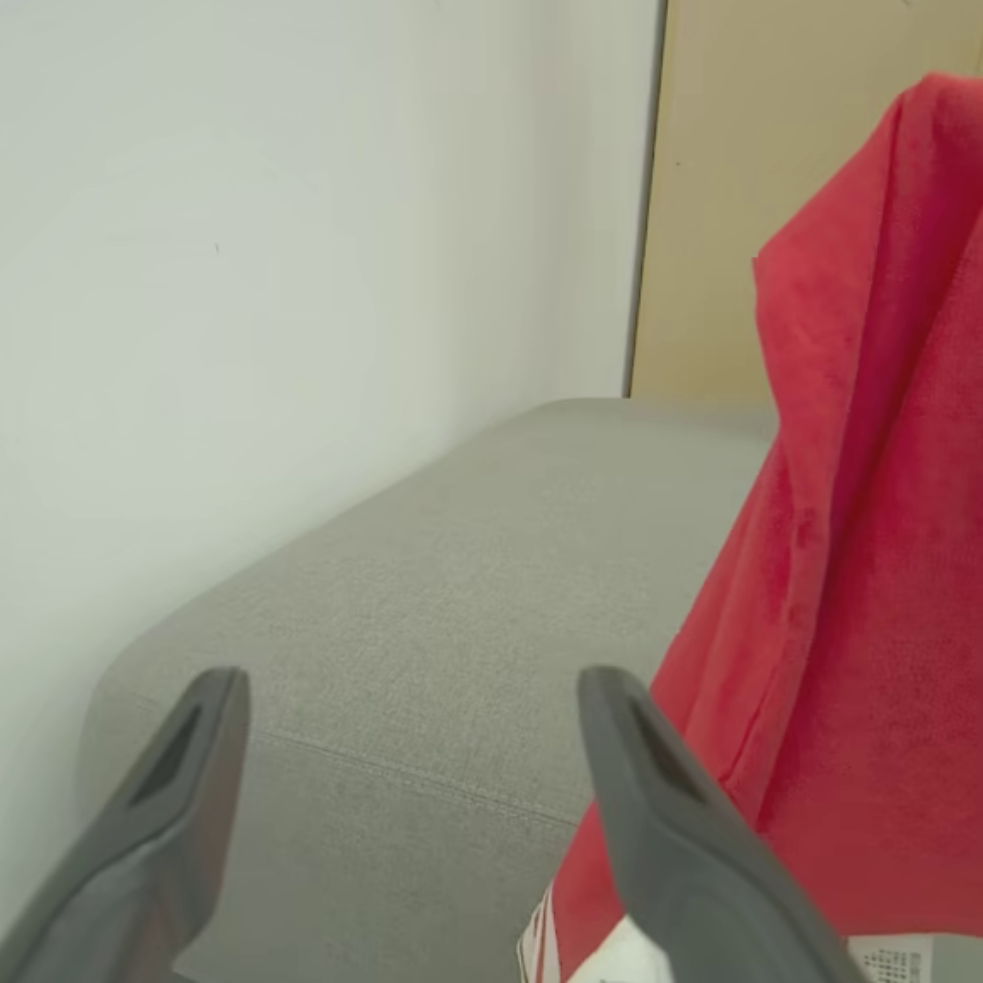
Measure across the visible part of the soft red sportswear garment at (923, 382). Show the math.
True size: about 23.3 cm
Edges: (878, 932), (949, 78)
Apparent size = sqrt((949 - 878)^2 + (932 - 78)^2) = 857 px
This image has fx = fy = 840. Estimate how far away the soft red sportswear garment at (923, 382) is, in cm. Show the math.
Distance = focal length * true size / apparent size = 840 * 23.3 / 857 = 22.8 cm
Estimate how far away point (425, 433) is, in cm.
110.6
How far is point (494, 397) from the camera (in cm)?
129.2
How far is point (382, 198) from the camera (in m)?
0.901
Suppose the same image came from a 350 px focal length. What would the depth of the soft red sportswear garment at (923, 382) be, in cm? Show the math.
Distance = focal length * true size / apparent size = 350 * 23.3 / 857 = 9.5 cm
